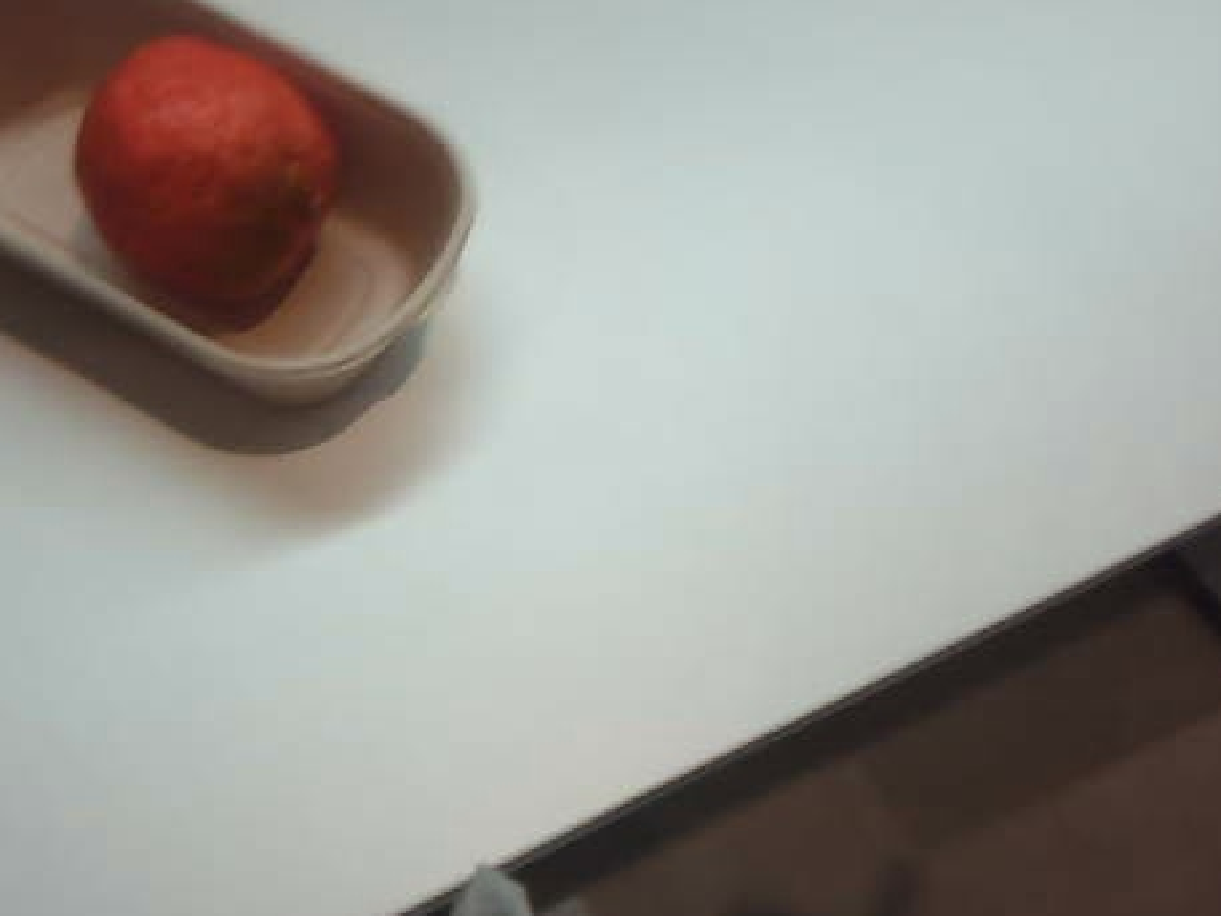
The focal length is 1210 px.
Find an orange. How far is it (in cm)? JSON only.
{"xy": [204, 153], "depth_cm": 34.4}
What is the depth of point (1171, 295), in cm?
45.6
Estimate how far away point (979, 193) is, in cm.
46.6
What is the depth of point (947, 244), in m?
0.453
